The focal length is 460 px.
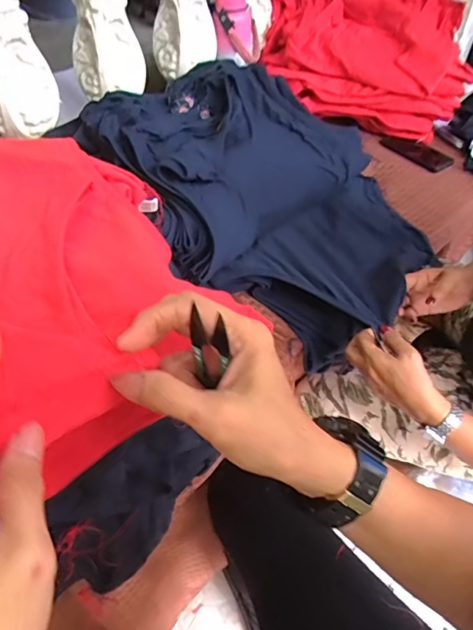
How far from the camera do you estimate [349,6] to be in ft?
3.706

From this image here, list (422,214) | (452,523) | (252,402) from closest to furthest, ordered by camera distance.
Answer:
(252,402), (452,523), (422,214)

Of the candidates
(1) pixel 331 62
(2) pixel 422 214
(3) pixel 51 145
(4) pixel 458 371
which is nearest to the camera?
(3) pixel 51 145

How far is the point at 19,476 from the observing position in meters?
0.212

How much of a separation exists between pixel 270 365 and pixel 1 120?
806mm

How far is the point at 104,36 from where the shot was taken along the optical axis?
2.858 ft

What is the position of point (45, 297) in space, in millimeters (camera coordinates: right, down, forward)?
(-141, -13, 337)

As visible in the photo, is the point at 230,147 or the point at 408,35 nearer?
the point at 230,147

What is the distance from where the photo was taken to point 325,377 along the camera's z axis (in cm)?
83.6

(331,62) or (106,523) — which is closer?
(106,523)

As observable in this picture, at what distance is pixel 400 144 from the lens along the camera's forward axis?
110.0cm

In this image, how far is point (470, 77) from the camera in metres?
1.078

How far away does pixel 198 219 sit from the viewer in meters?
0.704

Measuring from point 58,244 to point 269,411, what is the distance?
0.782 feet

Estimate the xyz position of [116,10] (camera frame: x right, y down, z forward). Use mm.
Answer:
(-225, -572, 859)

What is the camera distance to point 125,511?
394 mm

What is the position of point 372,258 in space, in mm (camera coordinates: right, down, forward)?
(220, -91, 744)

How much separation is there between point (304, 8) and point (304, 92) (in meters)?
0.217

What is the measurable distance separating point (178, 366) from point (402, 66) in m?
1.078

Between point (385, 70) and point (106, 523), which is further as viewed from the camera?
point (385, 70)

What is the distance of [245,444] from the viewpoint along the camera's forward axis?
23.9cm

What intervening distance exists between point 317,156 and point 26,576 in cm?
87.2

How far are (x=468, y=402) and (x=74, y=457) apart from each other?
2.033 ft
